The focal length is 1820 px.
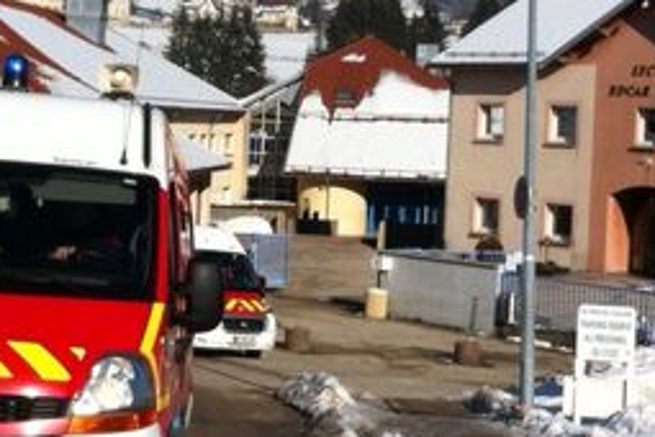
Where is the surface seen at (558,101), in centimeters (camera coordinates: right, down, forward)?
(709, -359, 5615)

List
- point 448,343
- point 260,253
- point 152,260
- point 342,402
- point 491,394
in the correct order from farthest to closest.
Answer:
point 260,253 → point 448,343 → point 491,394 → point 342,402 → point 152,260

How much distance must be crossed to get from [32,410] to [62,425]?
0.49 ft

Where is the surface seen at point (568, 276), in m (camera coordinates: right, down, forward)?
(7.07, 1.69, 53.57)

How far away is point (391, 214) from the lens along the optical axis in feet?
258

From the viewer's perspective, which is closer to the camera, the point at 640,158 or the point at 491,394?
the point at 491,394

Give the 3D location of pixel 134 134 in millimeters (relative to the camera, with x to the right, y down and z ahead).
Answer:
(-1032, -447, 9755)

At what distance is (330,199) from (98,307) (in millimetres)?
71199

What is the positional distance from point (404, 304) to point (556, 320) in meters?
5.03

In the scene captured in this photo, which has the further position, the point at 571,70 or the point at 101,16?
the point at 101,16

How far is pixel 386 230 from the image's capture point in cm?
7645

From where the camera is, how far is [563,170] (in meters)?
56.0

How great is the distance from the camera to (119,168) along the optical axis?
9370 mm

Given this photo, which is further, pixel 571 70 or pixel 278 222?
pixel 278 222

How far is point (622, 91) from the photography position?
53.9 meters

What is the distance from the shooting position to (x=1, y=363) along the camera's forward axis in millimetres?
7689

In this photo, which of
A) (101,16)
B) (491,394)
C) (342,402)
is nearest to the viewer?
(342,402)

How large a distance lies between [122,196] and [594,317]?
16009mm

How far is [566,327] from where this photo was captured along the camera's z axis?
4360cm

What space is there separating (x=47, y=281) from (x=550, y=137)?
161 ft

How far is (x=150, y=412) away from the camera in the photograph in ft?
26.5

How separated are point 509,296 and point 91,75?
905 inches

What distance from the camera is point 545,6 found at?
6145 centimetres
